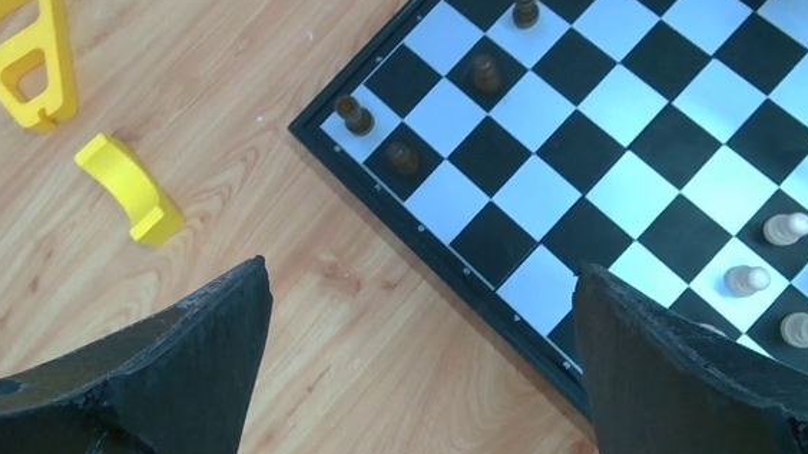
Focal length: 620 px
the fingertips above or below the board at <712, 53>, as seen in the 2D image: below
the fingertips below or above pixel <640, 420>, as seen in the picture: above
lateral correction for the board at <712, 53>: right
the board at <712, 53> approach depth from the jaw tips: 20.1 cm
